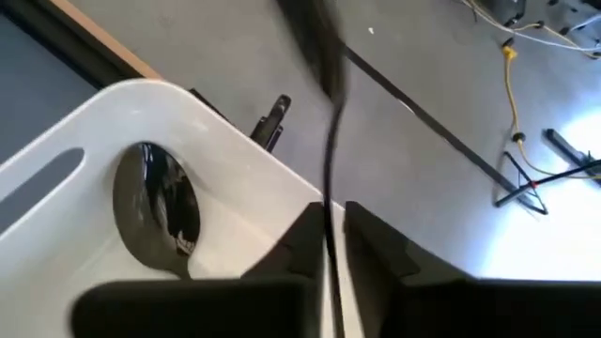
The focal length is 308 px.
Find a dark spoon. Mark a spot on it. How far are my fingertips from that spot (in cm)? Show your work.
Where the fingertips would meet: pixel (329, 221), depth: about 10.9 cm
Dark spoon: pixel (159, 211), depth: about 16.2 cm
Forward = object depth - fingertip depth = 16.2 - 10.9 = 5.3 cm
Right of the fingertips: about -8.4 cm
Down from the fingertips: about 0.4 cm
Total distance = sqrt(forward^2 + right^2 + down^2) = sqrt(5.3^2 + (-8.4)^2 + 0.4^2) = 9.9 cm
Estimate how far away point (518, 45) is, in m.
2.323
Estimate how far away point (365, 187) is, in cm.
128.2
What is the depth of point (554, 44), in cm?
256.5
